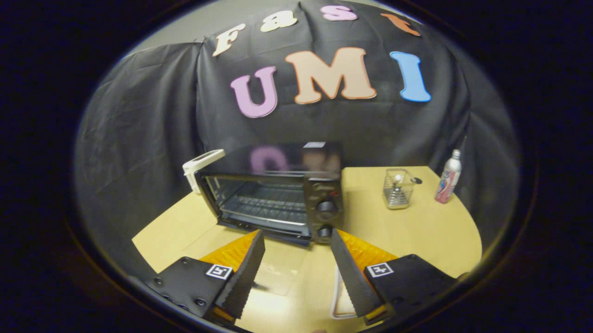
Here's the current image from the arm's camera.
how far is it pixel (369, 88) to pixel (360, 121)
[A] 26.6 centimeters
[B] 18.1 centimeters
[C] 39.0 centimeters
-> B
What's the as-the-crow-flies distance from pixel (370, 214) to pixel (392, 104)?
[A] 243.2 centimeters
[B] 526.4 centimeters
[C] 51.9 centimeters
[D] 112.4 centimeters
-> C
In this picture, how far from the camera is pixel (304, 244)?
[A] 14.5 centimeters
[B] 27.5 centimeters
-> B
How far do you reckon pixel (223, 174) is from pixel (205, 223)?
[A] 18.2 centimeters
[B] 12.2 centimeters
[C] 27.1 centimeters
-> C
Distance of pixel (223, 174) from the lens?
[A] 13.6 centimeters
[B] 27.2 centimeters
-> B
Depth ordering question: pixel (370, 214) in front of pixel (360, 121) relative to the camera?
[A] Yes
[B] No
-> A
